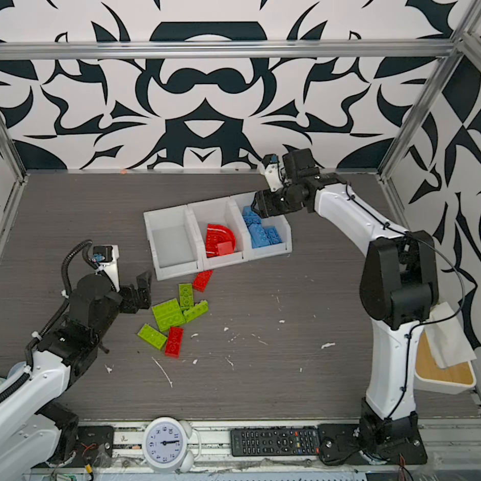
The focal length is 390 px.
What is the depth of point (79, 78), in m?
1.037
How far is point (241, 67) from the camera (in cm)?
102.6
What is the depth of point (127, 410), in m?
0.804
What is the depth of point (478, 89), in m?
0.896
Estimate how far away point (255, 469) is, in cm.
73.4
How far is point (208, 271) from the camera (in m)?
0.983
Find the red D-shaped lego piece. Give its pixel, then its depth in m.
(219, 240), 1.038 m
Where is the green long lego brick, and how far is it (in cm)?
(186, 290), 94.8 cm
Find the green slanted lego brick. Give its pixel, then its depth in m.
(200, 310), 0.929 m
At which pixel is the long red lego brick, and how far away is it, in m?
(201, 282), 0.978 m
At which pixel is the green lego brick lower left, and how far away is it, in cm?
(151, 335), 88.3 cm
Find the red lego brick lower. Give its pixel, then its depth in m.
(175, 337), 0.882 m
